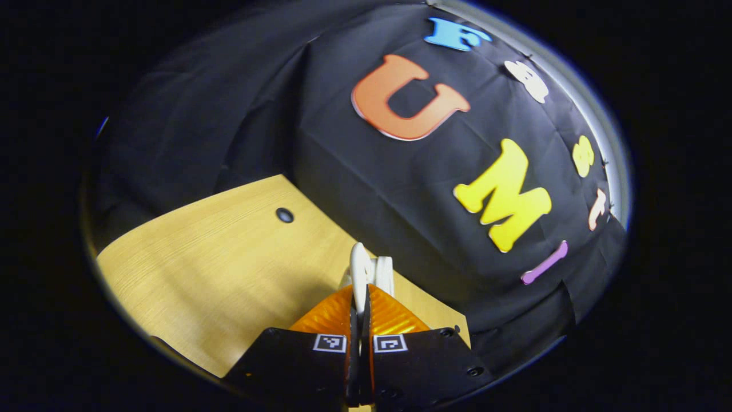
### Which has the larger distance to the camera, the surface at <478, 179> or the surface at <370, 240>?
surface at <370, 240>

### What's the z-distance of the surface at <453, 83> from the camera? Measure in centimetres. Just the number.
35.1

### How far from the camera would you say the surface at <374, 110> is? Measure in centimetres. Just the number.
41.7

### From this vantage point, how far off is the surface at <381, 153>? Measure in centimetres. Just the number.
45.7

### In this picture, how far from the camera is the surface at <341, 108>? Measure in centimetres. Just the number.
42.4

### What's the distance from my viewpoint to the surface at <468, 272>? Measure in centimetres. Just the number.
53.9

### So how far is the surface at <381, 153> from the surface at <453, 83>? Measure in centimetres. Just the number.
33.4

